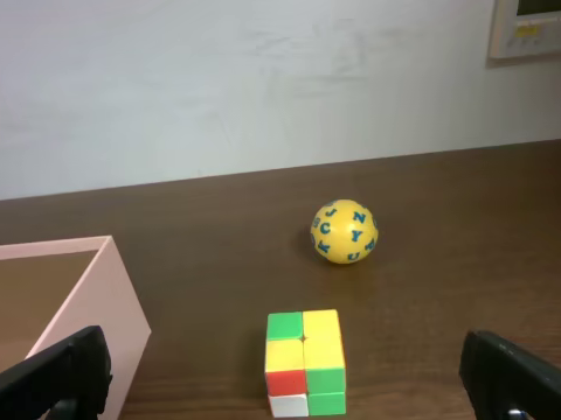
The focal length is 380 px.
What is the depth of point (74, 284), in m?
0.303
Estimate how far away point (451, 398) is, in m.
0.256
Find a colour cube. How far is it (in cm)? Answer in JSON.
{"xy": [305, 359], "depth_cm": 23.4}
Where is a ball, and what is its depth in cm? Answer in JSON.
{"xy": [344, 225], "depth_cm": 35.6}
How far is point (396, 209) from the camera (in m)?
0.482
